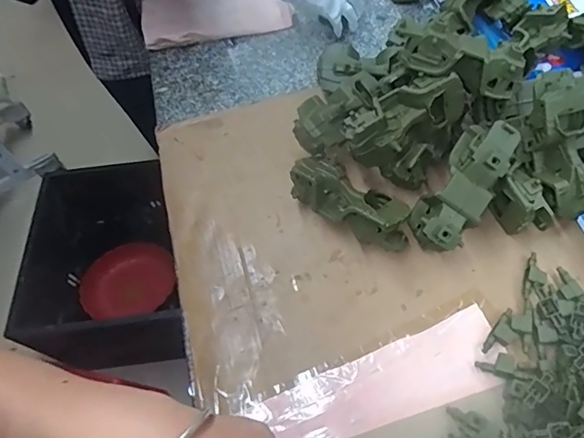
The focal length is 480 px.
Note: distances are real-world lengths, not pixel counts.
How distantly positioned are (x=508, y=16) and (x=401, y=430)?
658mm

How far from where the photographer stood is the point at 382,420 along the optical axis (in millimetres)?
567

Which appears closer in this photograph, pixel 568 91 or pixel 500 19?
pixel 568 91

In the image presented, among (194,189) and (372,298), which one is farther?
(194,189)

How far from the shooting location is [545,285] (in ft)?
1.960

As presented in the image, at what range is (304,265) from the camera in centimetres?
66.9

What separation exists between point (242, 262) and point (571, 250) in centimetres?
46.0

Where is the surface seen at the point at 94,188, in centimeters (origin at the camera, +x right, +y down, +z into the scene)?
(-47.9, -7.6, 125.9)

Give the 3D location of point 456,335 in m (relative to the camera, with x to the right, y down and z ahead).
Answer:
(0.211, 0.149, 0.598)

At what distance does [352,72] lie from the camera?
2.436 feet

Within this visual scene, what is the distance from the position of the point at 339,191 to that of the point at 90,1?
0.585m

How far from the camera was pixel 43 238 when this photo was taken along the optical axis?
124.2cm

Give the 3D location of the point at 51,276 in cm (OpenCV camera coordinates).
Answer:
(-57.4, 13.8, 125.6)

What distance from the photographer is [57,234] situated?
1.264 m

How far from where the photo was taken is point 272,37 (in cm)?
90.6

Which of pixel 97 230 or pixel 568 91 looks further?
pixel 97 230

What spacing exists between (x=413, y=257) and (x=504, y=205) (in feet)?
0.473

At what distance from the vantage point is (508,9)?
753 mm

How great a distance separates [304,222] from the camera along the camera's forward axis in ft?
2.278

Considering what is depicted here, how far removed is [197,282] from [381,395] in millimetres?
280

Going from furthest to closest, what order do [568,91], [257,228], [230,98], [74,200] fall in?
1. [74,200]
2. [230,98]
3. [257,228]
4. [568,91]

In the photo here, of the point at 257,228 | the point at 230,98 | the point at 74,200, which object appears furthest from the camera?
the point at 74,200

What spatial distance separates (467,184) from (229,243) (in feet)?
1.101
